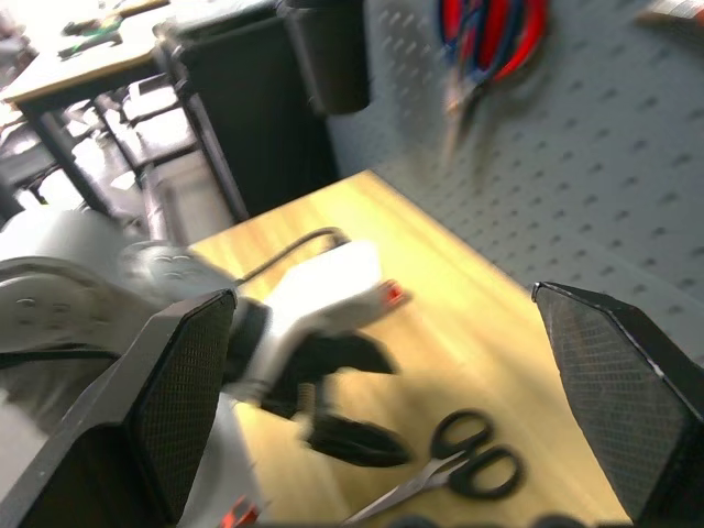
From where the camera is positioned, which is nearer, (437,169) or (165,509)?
(165,509)

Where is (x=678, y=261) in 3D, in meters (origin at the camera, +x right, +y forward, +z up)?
(0.209, 0.270, 0.001)

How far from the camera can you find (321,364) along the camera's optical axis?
0.863ft

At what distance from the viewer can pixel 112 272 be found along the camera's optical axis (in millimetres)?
215

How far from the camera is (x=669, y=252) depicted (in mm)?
272

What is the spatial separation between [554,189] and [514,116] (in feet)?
0.215

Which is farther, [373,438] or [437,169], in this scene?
[437,169]

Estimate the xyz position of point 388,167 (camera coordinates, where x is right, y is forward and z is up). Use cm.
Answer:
(6.2, 62.6, 13.7)

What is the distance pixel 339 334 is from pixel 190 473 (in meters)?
0.183

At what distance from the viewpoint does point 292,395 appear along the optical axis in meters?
0.259

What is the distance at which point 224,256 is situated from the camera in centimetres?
58.7

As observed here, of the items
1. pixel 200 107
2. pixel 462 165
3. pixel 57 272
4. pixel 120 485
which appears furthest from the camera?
pixel 200 107

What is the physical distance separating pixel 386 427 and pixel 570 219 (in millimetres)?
221

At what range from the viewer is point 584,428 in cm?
8.5

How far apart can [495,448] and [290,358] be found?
17.5 cm

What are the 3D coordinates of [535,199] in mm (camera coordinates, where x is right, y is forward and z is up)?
(160, 365, 53)

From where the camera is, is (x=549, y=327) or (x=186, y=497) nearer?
(x=186, y=497)

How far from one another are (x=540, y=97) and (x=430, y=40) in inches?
5.12

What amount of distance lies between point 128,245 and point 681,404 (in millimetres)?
246

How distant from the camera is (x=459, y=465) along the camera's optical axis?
30.6cm

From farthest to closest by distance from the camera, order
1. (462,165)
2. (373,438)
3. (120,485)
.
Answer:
(462,165) → (373,438) → (120,485)

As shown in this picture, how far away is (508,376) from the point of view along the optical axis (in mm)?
361

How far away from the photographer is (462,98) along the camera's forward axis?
377 mm
